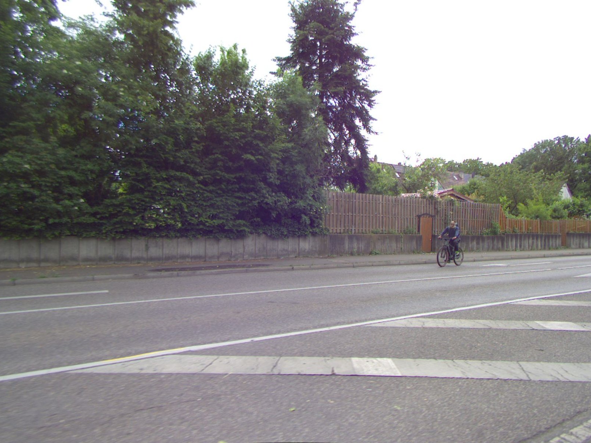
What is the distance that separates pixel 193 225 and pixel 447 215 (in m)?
14.3

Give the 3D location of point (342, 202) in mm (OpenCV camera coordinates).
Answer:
(2170, -830, 16623)

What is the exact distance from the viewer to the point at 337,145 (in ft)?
55.6

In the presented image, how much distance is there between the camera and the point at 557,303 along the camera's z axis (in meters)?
7.00

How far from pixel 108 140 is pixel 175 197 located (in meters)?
2.56

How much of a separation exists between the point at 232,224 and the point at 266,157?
8.84ft

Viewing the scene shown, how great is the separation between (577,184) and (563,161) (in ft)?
21.2

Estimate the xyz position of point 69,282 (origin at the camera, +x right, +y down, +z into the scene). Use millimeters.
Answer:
(-5048, 1321, 8117)

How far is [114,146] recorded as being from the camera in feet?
37.3

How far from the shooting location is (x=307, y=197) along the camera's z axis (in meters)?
15.2

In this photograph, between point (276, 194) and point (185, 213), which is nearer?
point (185, 213)

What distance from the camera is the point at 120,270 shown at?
9.36 m

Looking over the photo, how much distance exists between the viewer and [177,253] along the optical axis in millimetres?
12713

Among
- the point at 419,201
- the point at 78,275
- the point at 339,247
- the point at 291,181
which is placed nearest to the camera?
the point at 78,275

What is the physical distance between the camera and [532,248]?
865 inches

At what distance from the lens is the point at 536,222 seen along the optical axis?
2509cm

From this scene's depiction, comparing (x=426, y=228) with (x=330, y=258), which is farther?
(x=426, y=228)

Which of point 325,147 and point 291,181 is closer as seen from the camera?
point 291,181

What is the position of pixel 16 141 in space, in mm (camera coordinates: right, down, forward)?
(-7464, -2062, 9759)

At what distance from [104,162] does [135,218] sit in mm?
1855

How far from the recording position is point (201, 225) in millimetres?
13044

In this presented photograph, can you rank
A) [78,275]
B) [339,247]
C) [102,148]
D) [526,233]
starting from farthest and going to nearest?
[526,233], [339,247], [102,148], [78,275]

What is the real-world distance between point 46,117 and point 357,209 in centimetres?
1260
